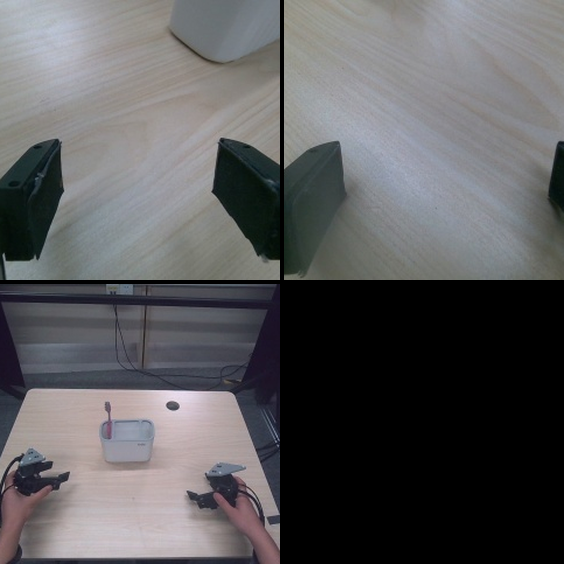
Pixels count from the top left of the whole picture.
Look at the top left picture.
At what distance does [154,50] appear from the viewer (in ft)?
0.68

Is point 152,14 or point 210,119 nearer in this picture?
point 210,119

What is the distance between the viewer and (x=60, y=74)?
0.18 meters

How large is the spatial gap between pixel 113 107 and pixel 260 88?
0.11 meters

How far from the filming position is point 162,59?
20.2 centimetres

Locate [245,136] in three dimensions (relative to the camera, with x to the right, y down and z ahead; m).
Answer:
(0.067, -0.002, 0.170)

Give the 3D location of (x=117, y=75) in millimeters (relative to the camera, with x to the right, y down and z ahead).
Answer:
(-17, -47, 184)

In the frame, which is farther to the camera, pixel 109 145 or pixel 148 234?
pixel 109 145

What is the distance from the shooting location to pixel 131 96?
17.4 centimetres

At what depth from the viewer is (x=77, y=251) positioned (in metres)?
0.12

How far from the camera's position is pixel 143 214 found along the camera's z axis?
13.1 centimetres

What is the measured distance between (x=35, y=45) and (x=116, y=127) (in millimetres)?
98

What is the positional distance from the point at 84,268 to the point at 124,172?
0.173 feet

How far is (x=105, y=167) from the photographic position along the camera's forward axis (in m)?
0.14

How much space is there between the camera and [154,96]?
0.583ft

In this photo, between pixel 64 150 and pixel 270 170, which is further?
pixel 64 150

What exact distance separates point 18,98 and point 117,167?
0.08m

